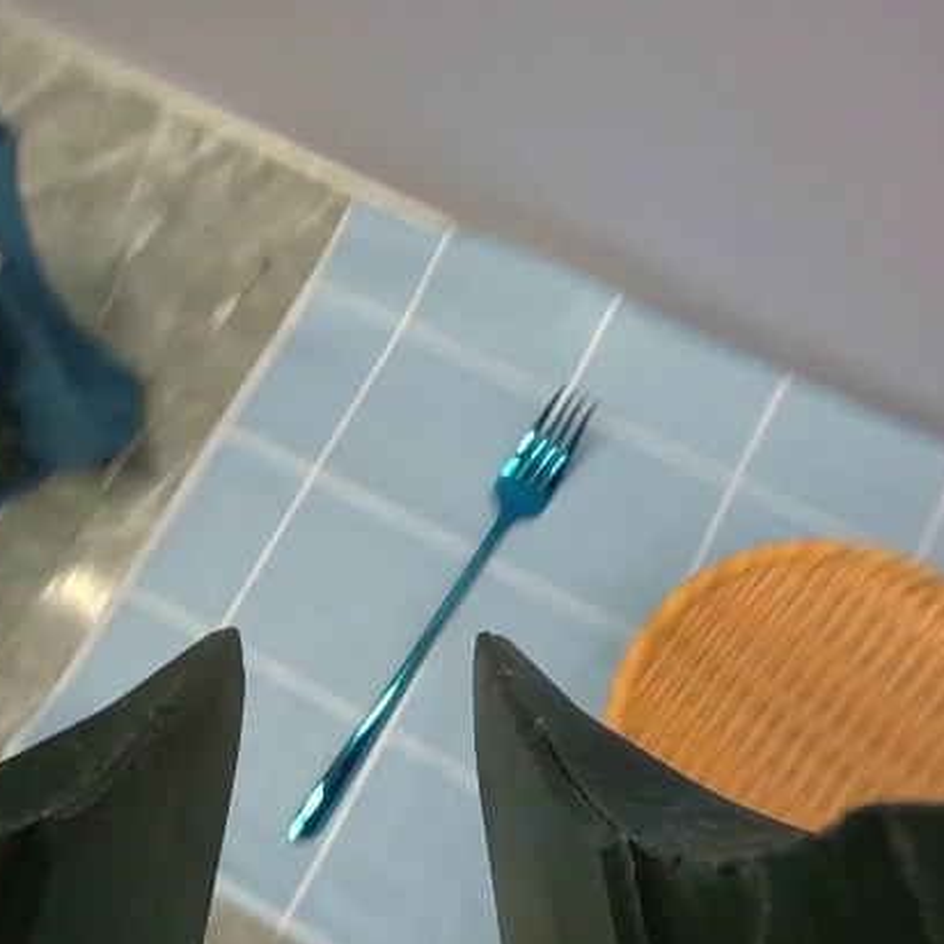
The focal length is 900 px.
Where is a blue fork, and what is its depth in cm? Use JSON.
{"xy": [535, 470], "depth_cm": 38.8}
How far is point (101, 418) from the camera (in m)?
0.41
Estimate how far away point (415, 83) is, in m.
0.38
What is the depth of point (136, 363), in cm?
41.7
